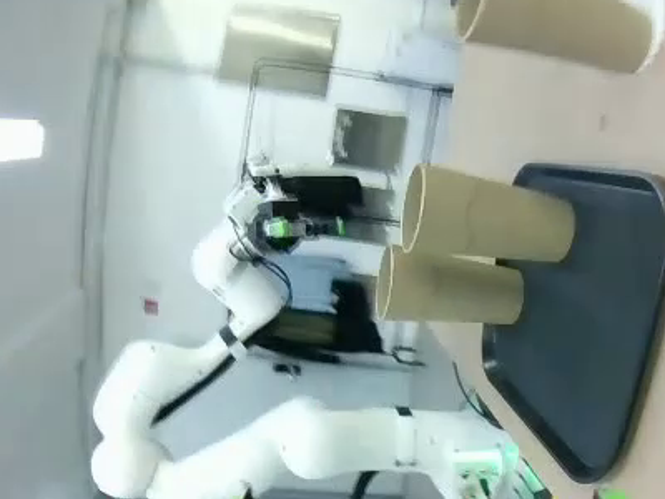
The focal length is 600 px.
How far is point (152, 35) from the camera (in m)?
3.474
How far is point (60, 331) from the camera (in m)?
3.434
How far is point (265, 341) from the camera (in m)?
3.950
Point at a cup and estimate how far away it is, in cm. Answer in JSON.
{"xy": [458, 213], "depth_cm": 52.7}
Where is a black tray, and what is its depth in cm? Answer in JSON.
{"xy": [569, 365], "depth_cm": 55.1}
